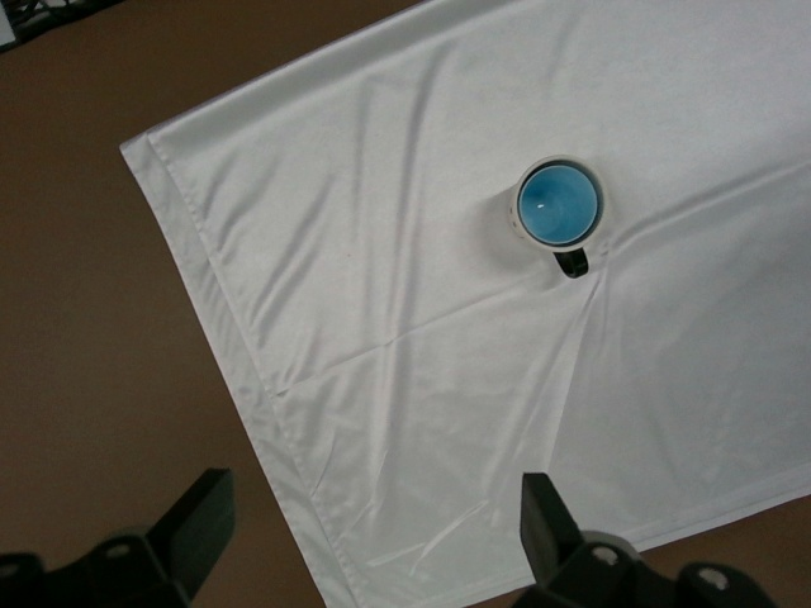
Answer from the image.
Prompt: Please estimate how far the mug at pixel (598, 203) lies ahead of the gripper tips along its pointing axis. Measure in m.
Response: 0.333 m

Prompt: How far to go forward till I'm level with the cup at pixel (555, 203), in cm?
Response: 34.2 cm

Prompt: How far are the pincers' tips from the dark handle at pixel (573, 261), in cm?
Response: 39.7 cm

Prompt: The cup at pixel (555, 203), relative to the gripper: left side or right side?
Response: Right

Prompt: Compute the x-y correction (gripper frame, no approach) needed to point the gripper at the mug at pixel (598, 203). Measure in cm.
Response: Right 19.6 cm and up 13.9 cm

